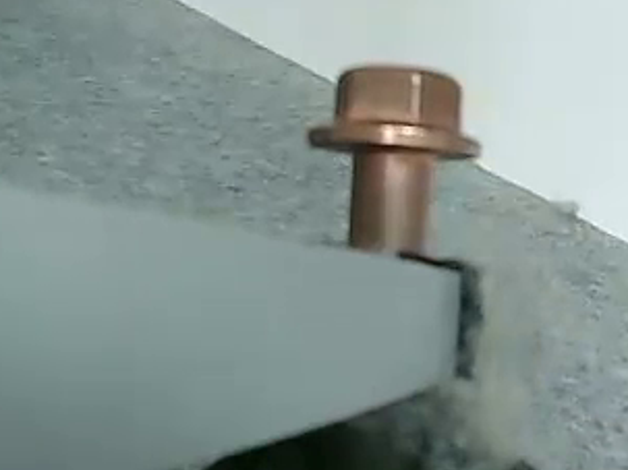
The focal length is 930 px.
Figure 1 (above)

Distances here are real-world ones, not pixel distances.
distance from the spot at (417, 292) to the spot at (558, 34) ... 40 centimeters
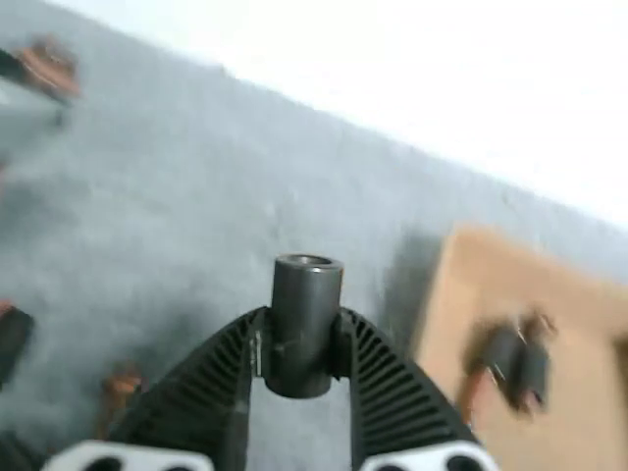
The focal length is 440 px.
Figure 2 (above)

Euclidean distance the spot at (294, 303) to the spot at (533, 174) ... 38 centimeters
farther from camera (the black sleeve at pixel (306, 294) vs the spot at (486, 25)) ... the spot at (486, 25)
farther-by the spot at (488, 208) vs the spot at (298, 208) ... 7 centimeters
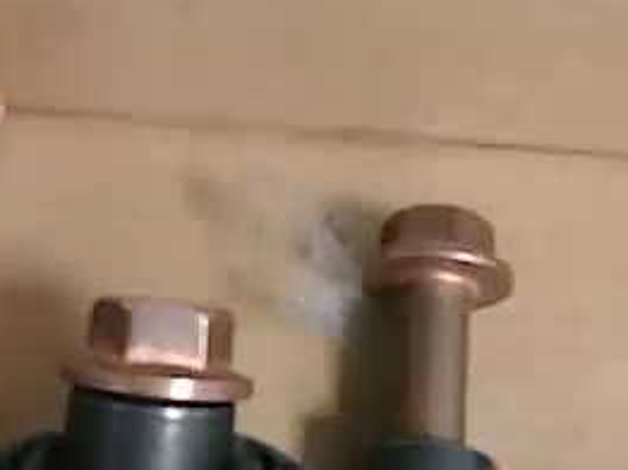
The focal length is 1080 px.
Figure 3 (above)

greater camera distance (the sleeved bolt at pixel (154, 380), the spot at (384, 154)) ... the spot at (384, 154)
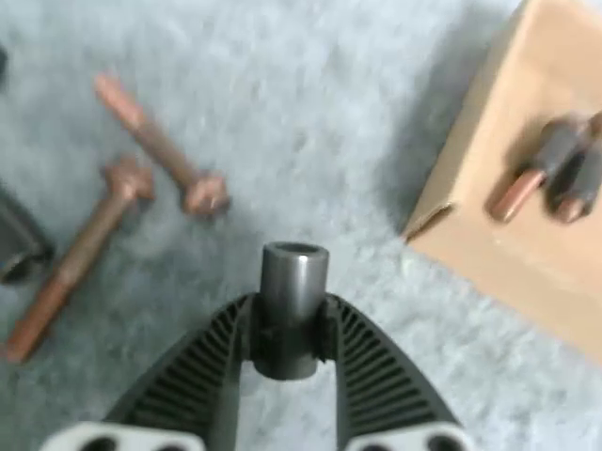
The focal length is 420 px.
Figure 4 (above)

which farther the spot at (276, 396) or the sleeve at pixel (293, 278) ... the spot at (276, 396)
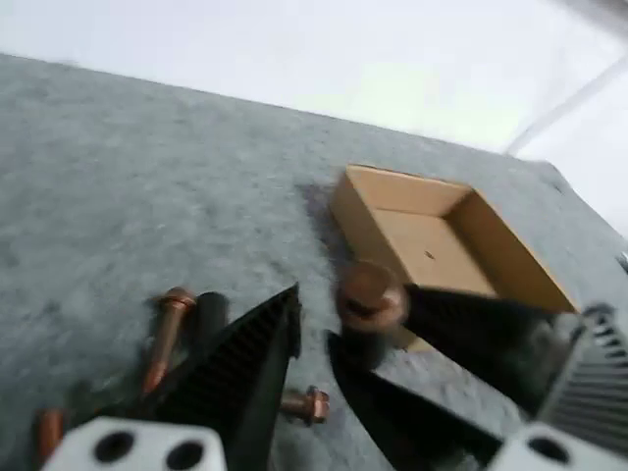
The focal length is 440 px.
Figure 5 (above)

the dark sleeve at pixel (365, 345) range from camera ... 13 centimeters
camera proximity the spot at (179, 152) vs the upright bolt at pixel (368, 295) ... the upright bolt at pixel (368, 295)
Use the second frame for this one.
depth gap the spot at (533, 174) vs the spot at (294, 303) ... 31 centimeters
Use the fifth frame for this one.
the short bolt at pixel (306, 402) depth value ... 22 centimeters
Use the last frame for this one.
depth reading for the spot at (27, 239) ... 24 centimeters
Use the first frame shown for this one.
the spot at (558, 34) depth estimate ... 47 centimeters
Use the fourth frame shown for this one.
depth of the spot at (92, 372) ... 14 centimeters
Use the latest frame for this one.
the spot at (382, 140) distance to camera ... 53 centimeters
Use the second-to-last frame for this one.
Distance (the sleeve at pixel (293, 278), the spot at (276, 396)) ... 5 centimeters
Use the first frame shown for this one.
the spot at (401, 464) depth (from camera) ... 11 centimeters
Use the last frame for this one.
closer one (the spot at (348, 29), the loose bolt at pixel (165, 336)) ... the loose bolt at pixel (165, 336)
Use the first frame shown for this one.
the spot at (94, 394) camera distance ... 6 centimeters
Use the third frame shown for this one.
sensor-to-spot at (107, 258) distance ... 16 centimeters
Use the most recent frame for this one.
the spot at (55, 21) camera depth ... 36 centimeters
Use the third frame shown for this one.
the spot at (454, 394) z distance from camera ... 15 centimeters
